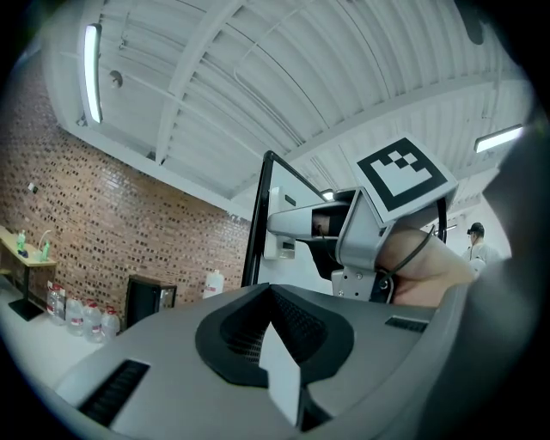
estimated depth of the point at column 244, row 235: 8.7 ft
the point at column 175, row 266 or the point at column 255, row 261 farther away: the point at column 175, row 266
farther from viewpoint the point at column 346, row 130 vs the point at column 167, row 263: the point at column 167, row 263
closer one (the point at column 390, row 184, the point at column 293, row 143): the point at column 390, row 184
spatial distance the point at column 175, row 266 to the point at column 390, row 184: 7.6 ft
